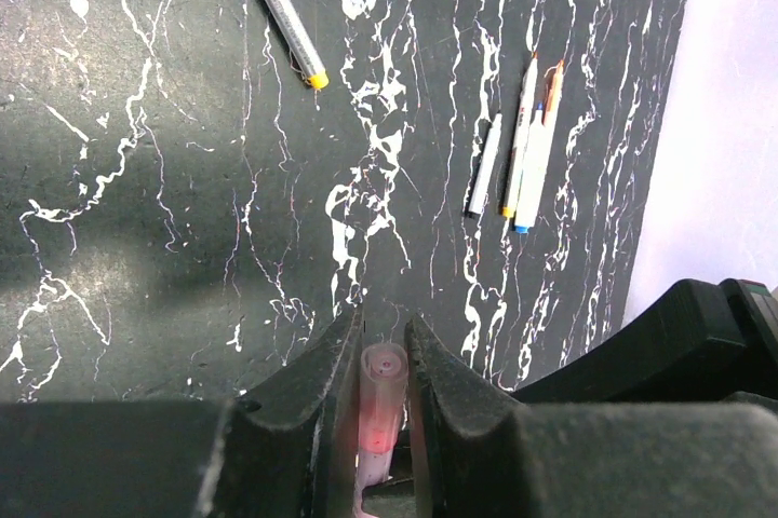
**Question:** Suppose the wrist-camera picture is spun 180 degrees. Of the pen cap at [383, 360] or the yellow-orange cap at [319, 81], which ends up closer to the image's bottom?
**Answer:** the yellow-orange cap

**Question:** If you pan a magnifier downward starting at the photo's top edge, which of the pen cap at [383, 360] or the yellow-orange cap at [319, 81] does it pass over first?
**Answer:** the yellow-orange cap

